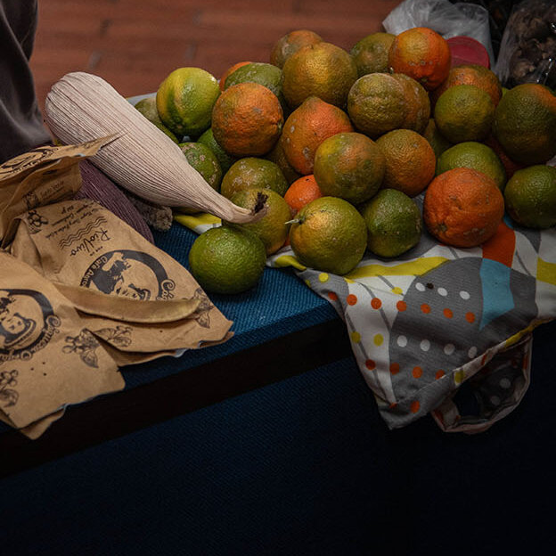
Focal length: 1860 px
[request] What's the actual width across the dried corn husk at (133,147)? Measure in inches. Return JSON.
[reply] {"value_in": 2.5}
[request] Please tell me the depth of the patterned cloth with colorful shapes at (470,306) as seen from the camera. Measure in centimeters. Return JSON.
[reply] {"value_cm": 168.1}
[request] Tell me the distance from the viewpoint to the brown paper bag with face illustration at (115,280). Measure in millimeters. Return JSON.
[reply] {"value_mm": 1639}
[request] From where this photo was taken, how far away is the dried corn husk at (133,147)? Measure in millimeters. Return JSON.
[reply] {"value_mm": 1759}
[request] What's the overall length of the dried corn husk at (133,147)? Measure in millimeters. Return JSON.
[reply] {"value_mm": 224}
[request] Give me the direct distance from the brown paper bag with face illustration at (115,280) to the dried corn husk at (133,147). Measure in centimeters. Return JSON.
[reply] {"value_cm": 17.0}
